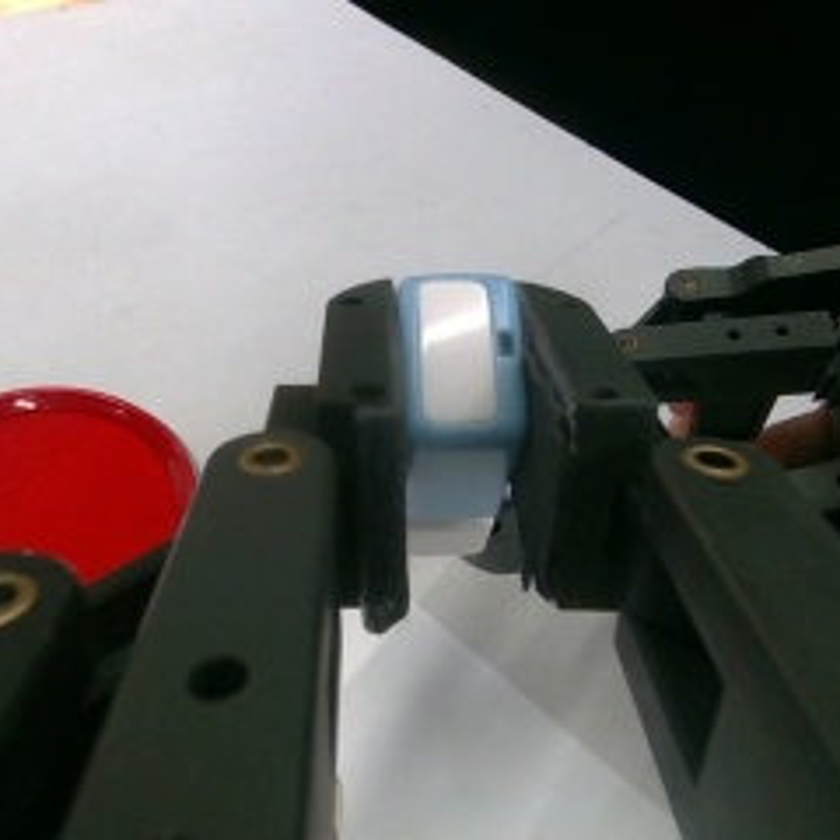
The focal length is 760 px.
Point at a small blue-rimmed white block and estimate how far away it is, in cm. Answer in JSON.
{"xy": [456, 306], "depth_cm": 10.6}
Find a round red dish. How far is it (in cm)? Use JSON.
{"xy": [50, 474], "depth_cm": 20.1}
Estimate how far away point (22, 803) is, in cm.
5.4
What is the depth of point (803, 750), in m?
0.050
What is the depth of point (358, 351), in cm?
9.6
